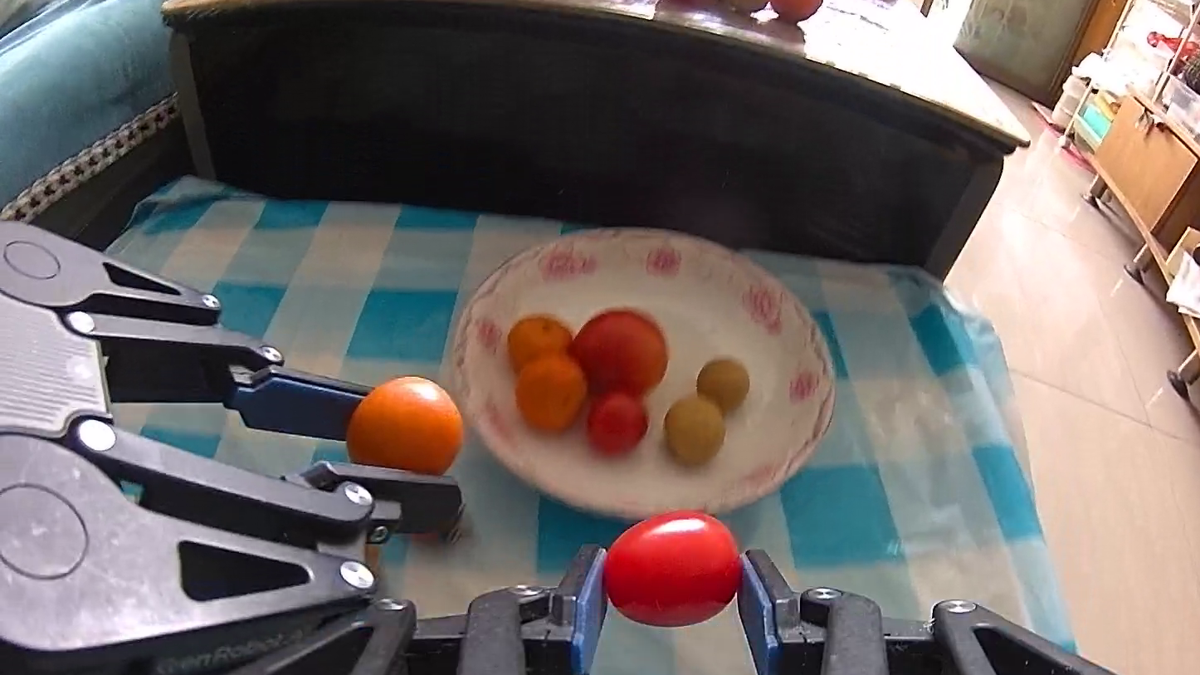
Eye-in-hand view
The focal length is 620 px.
To get the red cherry tomato @ (675, 567) sharp after focusing on the pale tan round fruit @ (694, 424), would the focus have to move farther out? Answer: no
If this picture were projected onto a screen, which side would the blue-checked cloth @ (910, 507) be on for the audience in front: right or left? Answer: right
